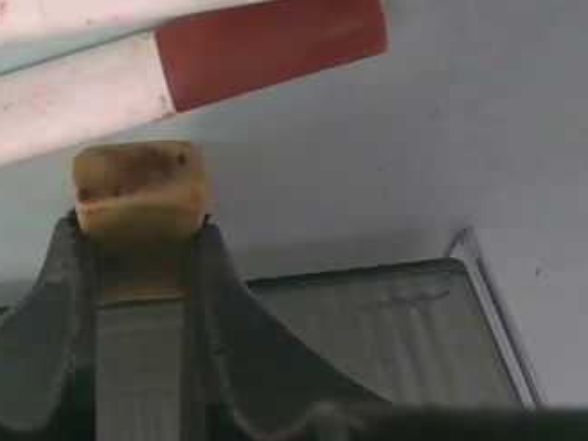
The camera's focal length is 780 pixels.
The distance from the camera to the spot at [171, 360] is 0.157 meters.
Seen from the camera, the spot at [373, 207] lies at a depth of 0.163 meters.
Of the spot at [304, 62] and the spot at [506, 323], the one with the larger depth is the spot at [506, 323].
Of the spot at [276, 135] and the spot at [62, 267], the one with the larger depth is the spot at [276, 135].
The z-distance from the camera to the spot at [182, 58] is 0.103 meters.
